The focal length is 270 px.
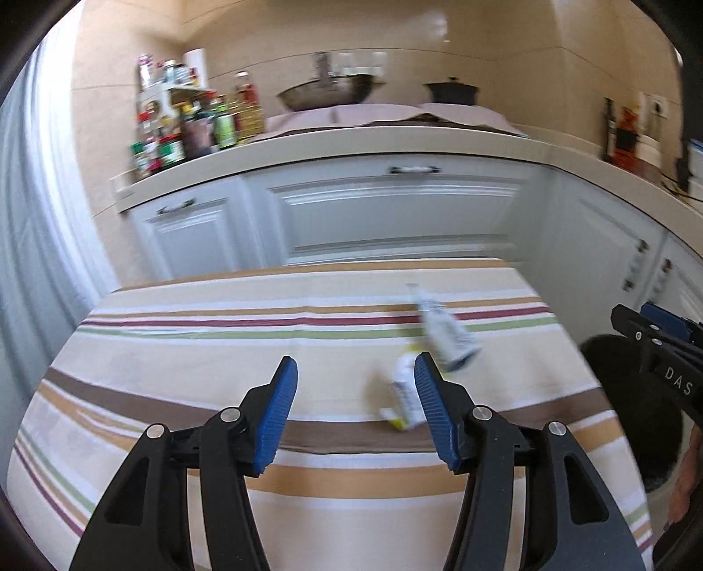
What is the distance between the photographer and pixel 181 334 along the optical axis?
276 mm

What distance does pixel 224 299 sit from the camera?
330 mm

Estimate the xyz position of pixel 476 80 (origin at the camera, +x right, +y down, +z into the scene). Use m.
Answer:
(0.519, -0.920, 0.789)

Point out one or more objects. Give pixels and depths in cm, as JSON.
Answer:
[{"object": "striped tablecloth", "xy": [184, 351], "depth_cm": 25.3}, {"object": "wok", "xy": [330, 89], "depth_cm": 56.7}, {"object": "crumpled white-and-yellow packet", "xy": [402, 395], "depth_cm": 17.7}, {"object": "black pot", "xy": [450, 89], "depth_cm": 62.2}]

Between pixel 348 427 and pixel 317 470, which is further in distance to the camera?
pixel 348 427

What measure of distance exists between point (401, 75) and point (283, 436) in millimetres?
1192

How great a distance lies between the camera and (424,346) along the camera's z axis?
0.243 m

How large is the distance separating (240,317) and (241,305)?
25 millimetres

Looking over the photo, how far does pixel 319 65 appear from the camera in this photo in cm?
41.9

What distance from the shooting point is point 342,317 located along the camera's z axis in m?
0.285

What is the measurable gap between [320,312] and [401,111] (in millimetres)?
534

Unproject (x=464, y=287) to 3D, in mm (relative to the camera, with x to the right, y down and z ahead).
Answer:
(134, -9, 311)

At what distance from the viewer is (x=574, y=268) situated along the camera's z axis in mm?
521

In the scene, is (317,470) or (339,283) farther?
(339,283)

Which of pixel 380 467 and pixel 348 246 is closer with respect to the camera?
pixel 380 467

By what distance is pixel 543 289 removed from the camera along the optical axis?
2.201ft

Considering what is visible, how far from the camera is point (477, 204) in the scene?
23.85 inches

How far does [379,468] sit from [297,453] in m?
0.059
